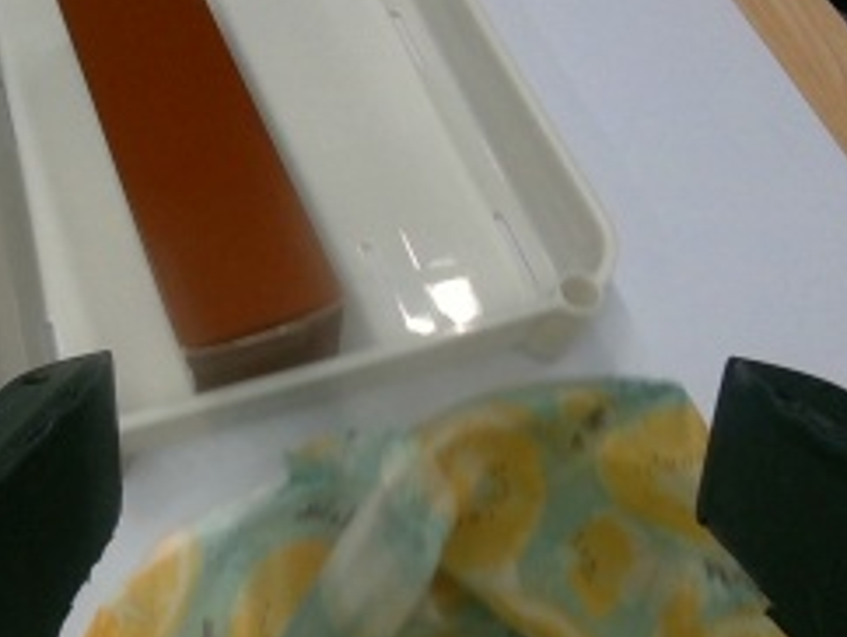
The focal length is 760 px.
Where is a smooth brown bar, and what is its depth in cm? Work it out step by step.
Pixel: (239, 267)
Endpoints: (121, 172), (260, 123)
Span in the image = √((260 - 121)² + (172 - 123)²) = 147 px
True span ≈ 4.5 cm
Depth = focal length × true span / span in the image = 760 × 4.5 / 147 = 23.3 cm
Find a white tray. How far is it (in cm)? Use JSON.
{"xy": [456, 215], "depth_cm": 29.9}
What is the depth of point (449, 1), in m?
0.311
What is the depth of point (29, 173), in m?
0.291
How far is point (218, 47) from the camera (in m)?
0.250
